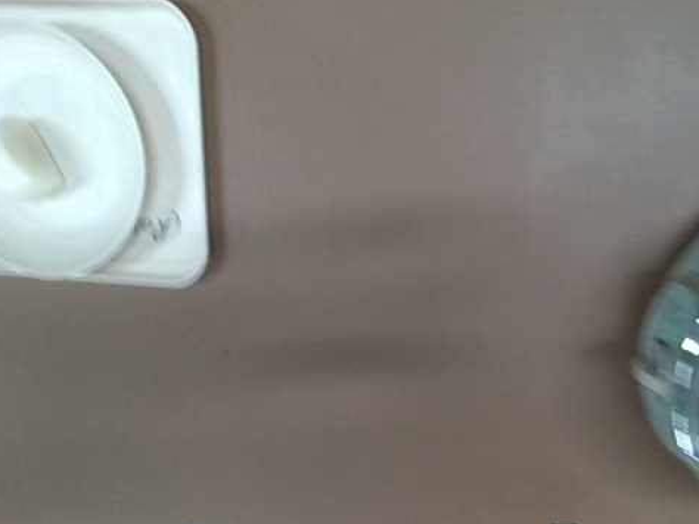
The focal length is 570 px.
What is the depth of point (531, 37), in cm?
40.0
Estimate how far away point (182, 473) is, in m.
0.545
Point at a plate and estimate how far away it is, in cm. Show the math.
Location: (25, 71)
Opposite edges: (45, 24), (45, 276)
Size in pixels = 276 - 24 = 252 px
Actual size ~ 20.3 cm
Distance from the camera = focal length * actual size / size in pixels = 570 * 20.3 / 252 = 45.9 cm
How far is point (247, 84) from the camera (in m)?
0.438
